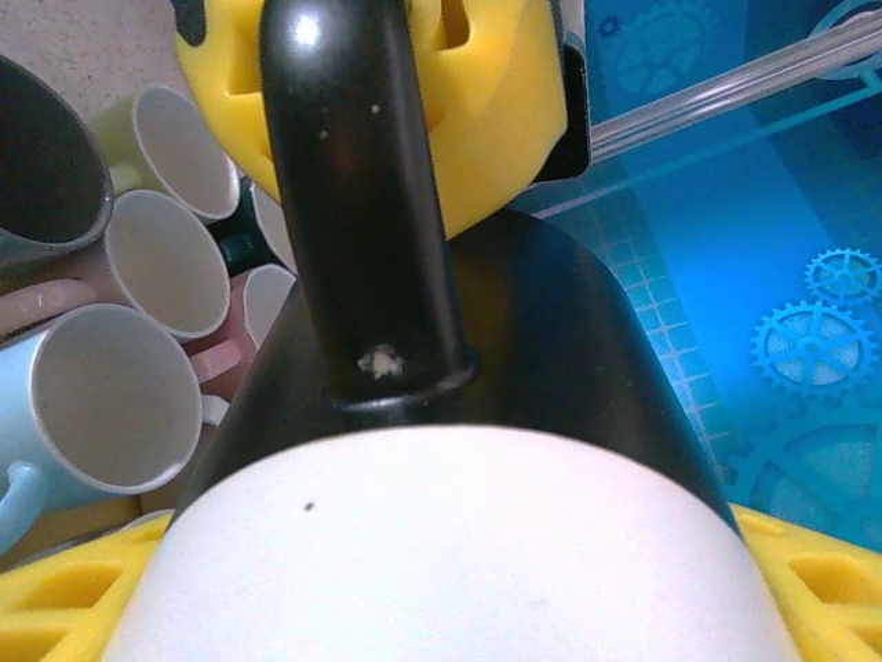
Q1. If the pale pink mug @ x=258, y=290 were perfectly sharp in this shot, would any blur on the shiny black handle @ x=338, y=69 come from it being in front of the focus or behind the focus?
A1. in front of the focus

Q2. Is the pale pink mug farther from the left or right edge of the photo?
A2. right

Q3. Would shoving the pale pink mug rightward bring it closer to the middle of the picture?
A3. yes

